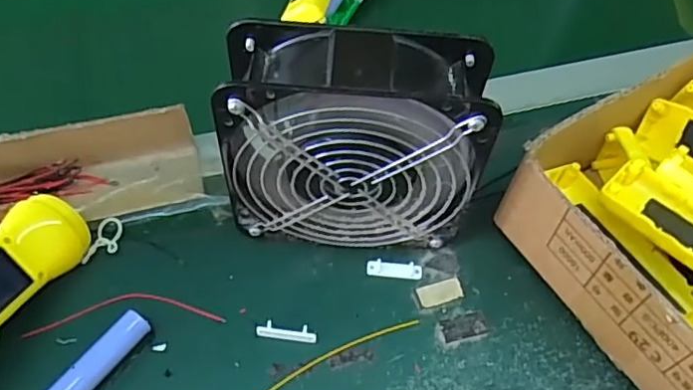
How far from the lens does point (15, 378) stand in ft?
1.153

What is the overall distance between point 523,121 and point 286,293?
249 millimetres

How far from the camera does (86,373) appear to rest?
347mm

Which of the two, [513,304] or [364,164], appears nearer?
[364,164]

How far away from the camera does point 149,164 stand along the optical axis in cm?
44.3

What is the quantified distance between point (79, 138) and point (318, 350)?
0.218 metres

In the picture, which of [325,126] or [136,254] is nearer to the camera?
[325,126]

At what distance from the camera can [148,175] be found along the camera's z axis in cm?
43.9

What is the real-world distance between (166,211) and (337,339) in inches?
6.10

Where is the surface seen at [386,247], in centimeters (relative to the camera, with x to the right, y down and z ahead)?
(2.8, 3.7, 41.6)

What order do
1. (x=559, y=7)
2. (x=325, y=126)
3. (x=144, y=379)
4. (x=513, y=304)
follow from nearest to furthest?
(x=325, y=126) → (x=144, y=379) → (x=513, y=304) → (x=559, y=7)

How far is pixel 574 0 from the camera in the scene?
3.554 ft

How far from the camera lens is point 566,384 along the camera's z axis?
0.368 metres

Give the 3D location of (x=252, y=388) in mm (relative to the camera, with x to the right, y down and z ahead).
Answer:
(-57, 116, 358)

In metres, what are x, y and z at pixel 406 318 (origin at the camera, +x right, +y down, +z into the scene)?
(0.040, 0.081, 0.390)

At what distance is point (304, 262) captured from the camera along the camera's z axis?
0.409 meters

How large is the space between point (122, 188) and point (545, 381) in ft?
1.038

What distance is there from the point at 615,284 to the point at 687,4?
465 millimetres

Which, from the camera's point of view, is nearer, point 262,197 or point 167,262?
point 262,197

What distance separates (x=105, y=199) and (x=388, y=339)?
223 mm

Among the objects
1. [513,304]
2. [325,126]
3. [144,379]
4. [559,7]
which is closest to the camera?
[325,126]

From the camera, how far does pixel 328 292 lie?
39.4 cm

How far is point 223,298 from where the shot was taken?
39.0 centimetres
